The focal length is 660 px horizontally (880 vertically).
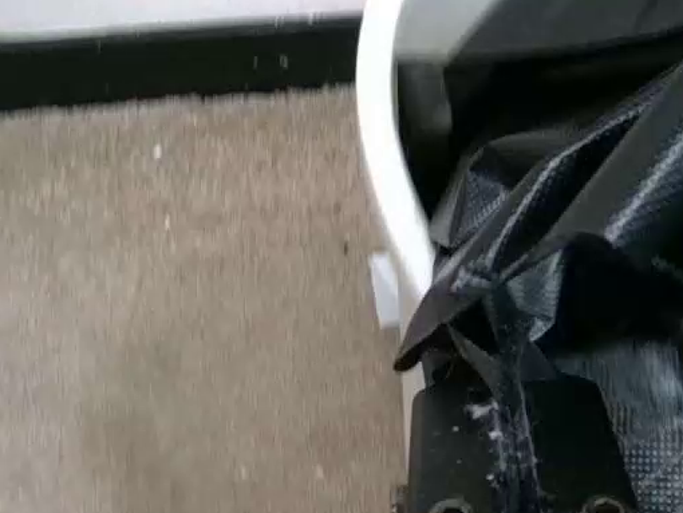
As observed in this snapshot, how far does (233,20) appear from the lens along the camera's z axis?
21.94 inches

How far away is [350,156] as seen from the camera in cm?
55.8

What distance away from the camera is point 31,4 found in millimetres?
539

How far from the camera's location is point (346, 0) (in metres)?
0.555

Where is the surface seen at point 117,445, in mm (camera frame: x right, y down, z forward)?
(-141, 92, 439)

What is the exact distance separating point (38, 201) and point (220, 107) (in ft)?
0.491

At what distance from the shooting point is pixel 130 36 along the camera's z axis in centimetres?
55.7

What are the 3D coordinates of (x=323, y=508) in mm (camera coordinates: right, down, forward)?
(-10, 120, 414)

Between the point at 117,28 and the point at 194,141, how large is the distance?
0.085 meters

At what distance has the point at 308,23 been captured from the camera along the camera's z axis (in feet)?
1.837

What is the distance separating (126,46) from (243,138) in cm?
10.3

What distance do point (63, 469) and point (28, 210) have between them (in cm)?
17.4

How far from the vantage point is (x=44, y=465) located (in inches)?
17.15

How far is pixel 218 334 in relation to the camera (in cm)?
47.6

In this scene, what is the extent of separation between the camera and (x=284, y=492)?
419mm

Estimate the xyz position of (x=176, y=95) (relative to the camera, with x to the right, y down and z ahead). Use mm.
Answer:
(-135, -100, 585)
